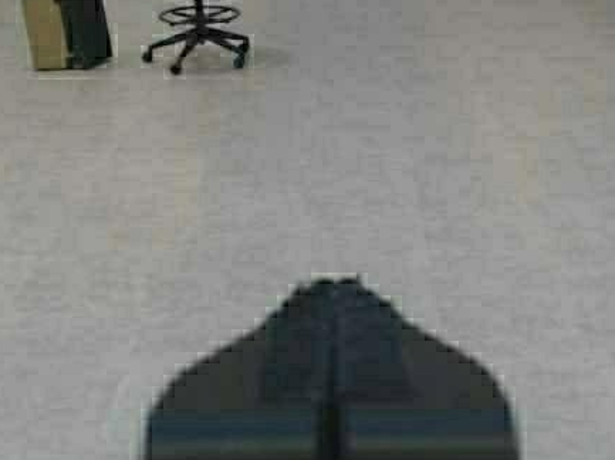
Input: How far does the camera sit from the point at 526,232 (centimeters)? Reply in plain English.
Output: Somewhere near 301 centimetres.
Input: How far does the camera sit from the point at 254,33 (centimeters)? Reply in plain English.
Output: Somewhere near 589 centimetres.
Input: How far does the camera sit from the point at 514,278 (centimeters)? Reply in plain English.
Output: Somewhere near 270 centimetres.
Input: How far does the camera sit from the point at 122,7 (centimeters)? Reply in plain English.
Output: Somewhere near 677 centimetres.
Input: How far does the camera sit from the point at 595,376 (centimeters)? Reply in plain English.
Output: Somewhere near 221 centimetres.
